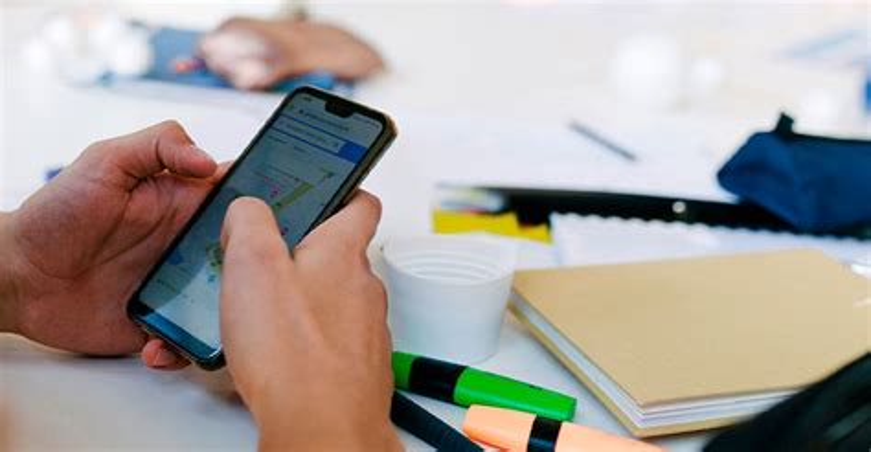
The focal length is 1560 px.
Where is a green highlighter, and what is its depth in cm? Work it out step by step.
Pixel: (476, 386)
Edges: (394, 368), (574, 408)
Span in pixels = √((574 - 394)² + (408 - 368)²) = 184 px
True span ≈ 8.7 cm
Depth = focal length × true span / span in pixels = 1560 × 8.7 / 184 = 73.8 cm
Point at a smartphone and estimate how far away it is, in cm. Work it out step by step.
Pixel: (285, 182)
Edges: (153, 333), (359, 105)
Span in pixels = √((359 - 153)² + (333 - 105)²) = 307 px
True span ≈ 14.7 cm
Depth = focal length × true span / span in pixels = 1560 × 14.7 / 307 = 74.7 cm
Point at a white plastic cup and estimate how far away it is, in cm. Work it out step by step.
Pixel: (447, 294)
Edges: (421, 237), (478, 361)
Span in pixels = √((478 - 421)² + (361 - 237)²) = 136 px
True span ≈ 6.7 cm
Depth = focal length × true span / span in pixels = 1560 × 6.7 / 136 = 76.9 cm
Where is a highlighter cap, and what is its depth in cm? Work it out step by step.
Pixel: (511, 395)
Edges: (458, 384), (574, 408)
Span in pixels = √((574 - 458)² + (408 - 384)²) = 118 px
True span ≈ 5.5 cm
Depth = focal length × true span / span in pixels = 1560 × 5.5 / 118 = 72.7 cm
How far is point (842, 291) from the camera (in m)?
0.821
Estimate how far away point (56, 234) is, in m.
0.753
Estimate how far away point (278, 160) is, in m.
0.762
